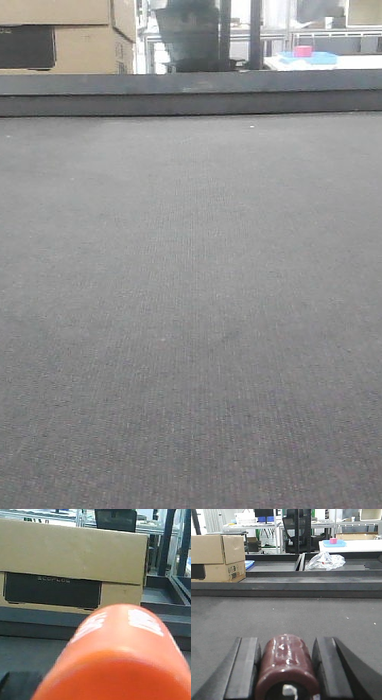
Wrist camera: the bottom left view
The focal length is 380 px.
1. Could you check which is nearer to the camera, the spot at column 67, row 629 or the spot at column 18, row 688?
spot at column 18, row 688
2. is the camera less than 25 inches away from the cardboard box @ column 51, row 560
Reply YES or NO.
NO
3. ok so the spot at column 100, row 647 and the spot at column 38, row 614, which one is further away from the camera in this shot
spot at column 38, row 614
4. Can you see whether the spot at column 19, row 631 or the spot at column 129, row 693 is farther from the camera?
spot at column 19, row 631
5. How far does the camera sit from the spot at column 87, row 633, in inches? Number only.
4.4
6. Taking depth into account, what's the distance between the spot at column 67, row 629 and the spot at column 100, row 647, in inches? Number only.
34.2
